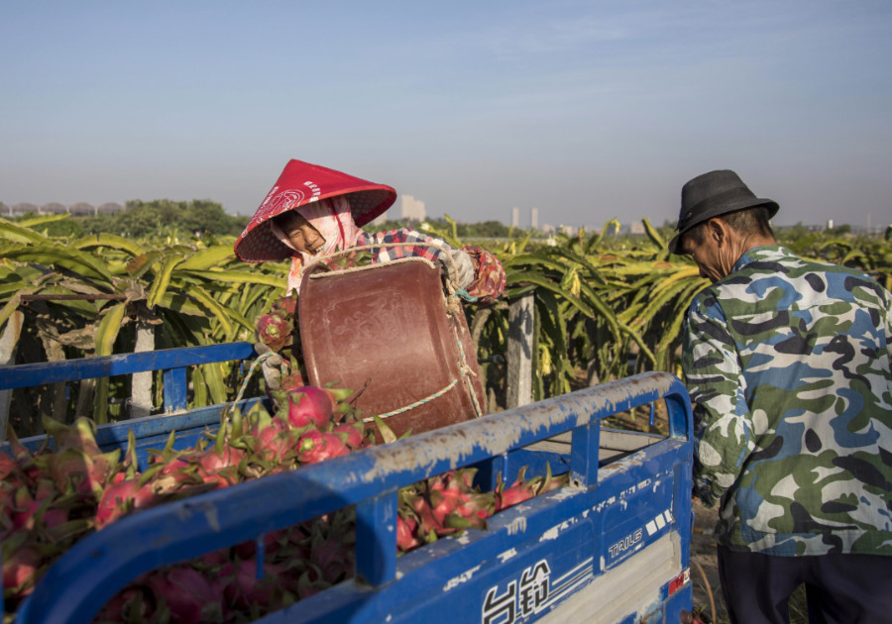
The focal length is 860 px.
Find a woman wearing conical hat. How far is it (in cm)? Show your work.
Position in the image: (336, 227)
Edges: (257, 209), (502, 270)
Size in pixels = √((502 - 257)² + (270 - 209)²) = 252 px
Physical size ≈ 66.2 cm
Distance from the camera = focal length · physical size / size in pixels = 860 · 66.2 / 252 = 225.9 cm
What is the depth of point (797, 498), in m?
1.752
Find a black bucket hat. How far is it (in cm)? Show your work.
Position in the image: (715, 201)
Edges: (678, 214), (748, 188)
Size in pixels = √((748 - 678)² + (214 - 188)²) = 75 px
Physical size ≈ 16.7 cm
Distance from the camera = focal length · physical size / size in pixels = 860 · 16.7 / 75 = 191.5 cm
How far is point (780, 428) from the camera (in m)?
1.778
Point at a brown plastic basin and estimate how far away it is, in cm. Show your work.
Position in the image: (391, 343)
Edges: (306, 275), (481, 414)
Size in pixels = √((481 - 306)² + (414 - 275)²) = 223 px
Physical size ≈ 45.9 cm
Distance from the camera = focal length · physical size / size in pixels = 860 · 45.9 / 223 = 177.0 cm
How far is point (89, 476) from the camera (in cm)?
133.7
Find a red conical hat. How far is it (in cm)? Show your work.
Position in the image: (306, 192)
Edges: (235, 244), (386, 184)
Size in pixels = √((386 - 235)² + (244 - 184)²) = 162 px
Physical size ≈ 41.9 cm
Distance from the camera = focal length · physical size / size in pixels = 860 · 41.9 / 162 = 222.4 cm
